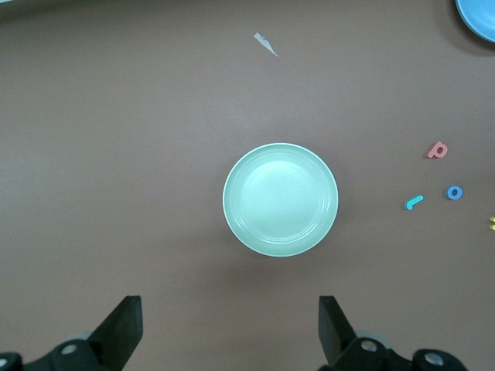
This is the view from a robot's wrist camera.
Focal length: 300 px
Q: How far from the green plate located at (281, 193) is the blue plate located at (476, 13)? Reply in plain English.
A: Around 43.3 cm, point to point.
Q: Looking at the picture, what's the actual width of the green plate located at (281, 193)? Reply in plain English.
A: I'd estimate 19.5 cm.
